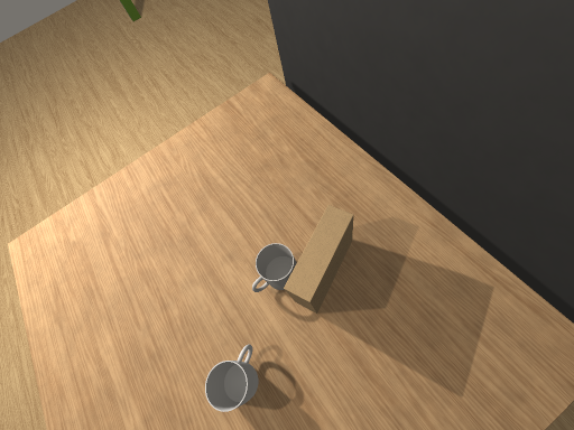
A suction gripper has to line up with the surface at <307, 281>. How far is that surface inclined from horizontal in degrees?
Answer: 0
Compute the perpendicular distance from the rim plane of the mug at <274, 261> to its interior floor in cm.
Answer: 9
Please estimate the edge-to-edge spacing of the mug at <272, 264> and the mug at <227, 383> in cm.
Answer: 12
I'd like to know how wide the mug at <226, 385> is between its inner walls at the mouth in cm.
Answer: 9
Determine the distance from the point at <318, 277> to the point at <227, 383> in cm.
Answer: 35
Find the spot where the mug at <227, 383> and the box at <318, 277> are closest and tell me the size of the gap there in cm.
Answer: 14
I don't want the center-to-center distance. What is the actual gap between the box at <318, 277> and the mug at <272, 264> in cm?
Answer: 2
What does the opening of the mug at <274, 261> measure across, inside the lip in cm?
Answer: 9
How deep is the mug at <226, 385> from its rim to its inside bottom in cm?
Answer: 9
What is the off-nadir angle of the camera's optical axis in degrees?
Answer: 28
